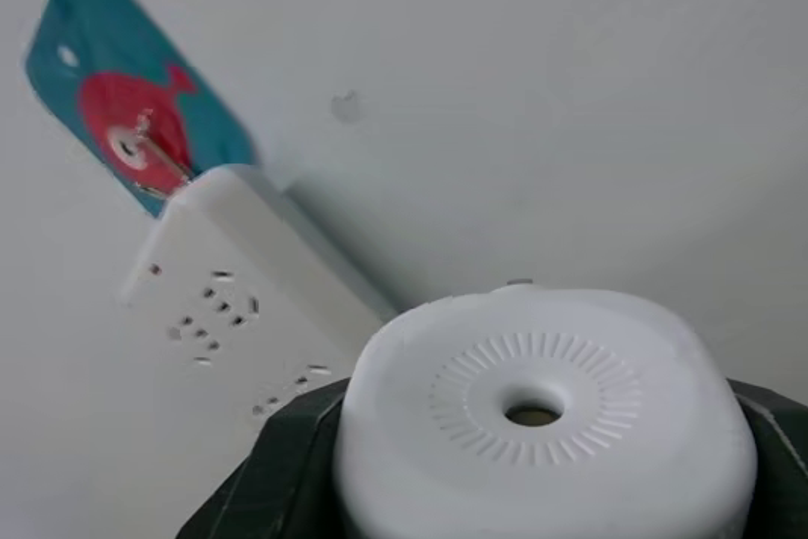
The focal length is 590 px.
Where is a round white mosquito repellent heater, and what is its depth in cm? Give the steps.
Pixel: (545, 454)
Edge pixels: (339, 490), (751, 490)
Size in the image = 751 - 339 = 412 px
Physical size ≈ 5.0 cm
Depth = focal length * physical size / size in the image = 590 * 5.0 / 412 = 7.2 cm
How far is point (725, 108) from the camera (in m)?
0.145
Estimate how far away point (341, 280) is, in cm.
19.2
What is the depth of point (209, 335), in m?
0.228
